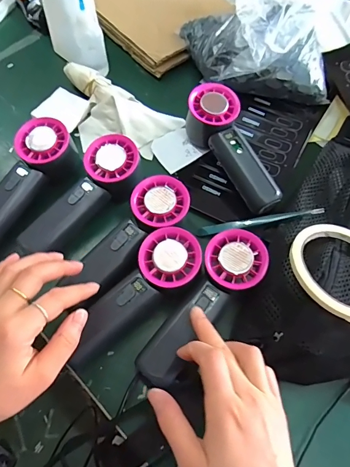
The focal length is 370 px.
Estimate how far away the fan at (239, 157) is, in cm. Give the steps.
Endpoints: (199, 84), (258, 214)
Actual span ~ 16.2 cm
Span in pixels = sqrt((258 - 199)**2 + (214 - 84)**2) = 143 px
Depth = focal length * actual span / span in pixels = 370 * 16.2 / 143 = 41.9 cm
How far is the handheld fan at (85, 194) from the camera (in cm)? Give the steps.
Endpoints: (120, 134), (26, 254)
Actual span ~ 16.3 cm
Span in pixels = sqrt((120 - 26)**2 + (254 - 134)**2) = 152 px
Depth = focal length * actual span / span in pixels = 370 * 16.3 / 152 = 39.7 cm
